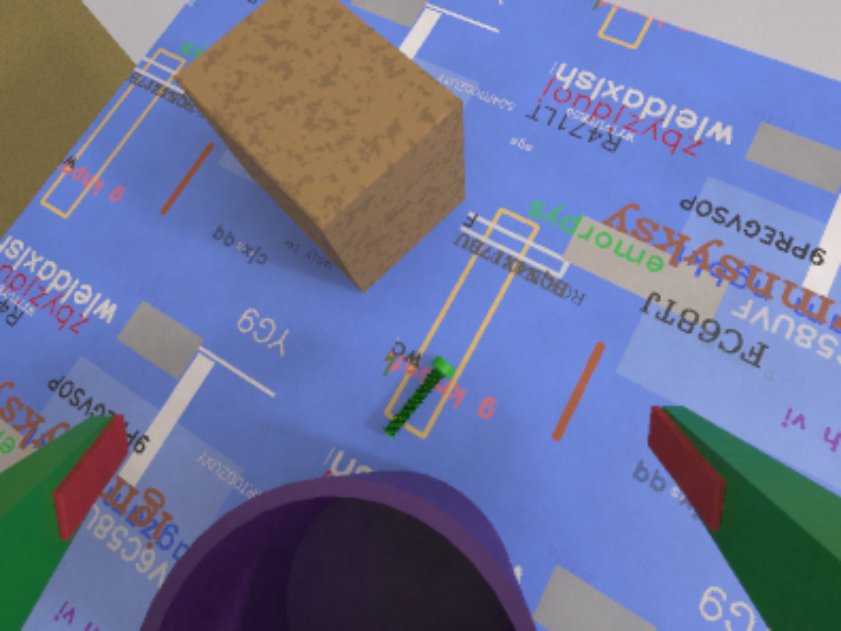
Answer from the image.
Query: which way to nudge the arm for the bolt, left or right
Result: Right.
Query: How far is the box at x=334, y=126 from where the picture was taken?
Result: 155 millimetres.
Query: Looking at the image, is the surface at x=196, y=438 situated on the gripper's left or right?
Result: Left.
